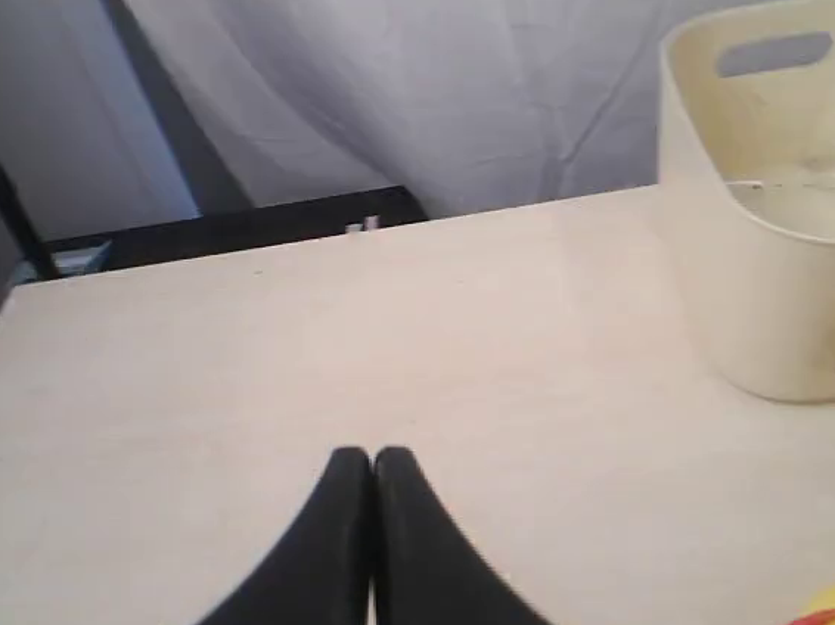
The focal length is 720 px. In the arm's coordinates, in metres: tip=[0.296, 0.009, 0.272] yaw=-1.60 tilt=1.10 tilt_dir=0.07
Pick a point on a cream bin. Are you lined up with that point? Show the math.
Cream bin: pixel (760, 277)
Spot straight below the gripper: below the picture
Gap right in the picture: about 0.168 m
Gap up in the picture: about 0.209 m
Picture right, in the arm's axes = (cos(yaw), sin(yaw)) = (cos(-1.60), sin(-1.60)) = (-0.029, -1.000)
Picture up, in the arm's axes = (-sin(yaw), cos(yaw)) = (1.000, -0.029)
Move = gap right * picture right + gap up * picture up = 0.168 * (-0.029, -1.000) + 0.209 * (1.000, -0.029) = (0.204, -0.174) m
Target = tip + move = (0.296, 0.009) + (0.204, -0.174) = (0.500, -0.165) m
Length of the move = sqrt(0.204^2 + (-0.174)^2) = 0.268 m
Lined up (within 0.02 m)? 0.268 >= 0.02, so no
